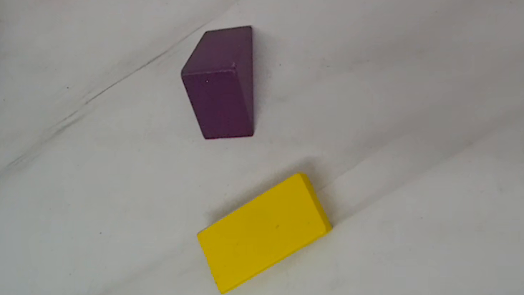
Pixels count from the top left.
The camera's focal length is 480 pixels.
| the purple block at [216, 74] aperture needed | 3.5 cm |
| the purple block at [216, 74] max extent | 5.5 cm |
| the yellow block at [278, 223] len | 6.1 cm |
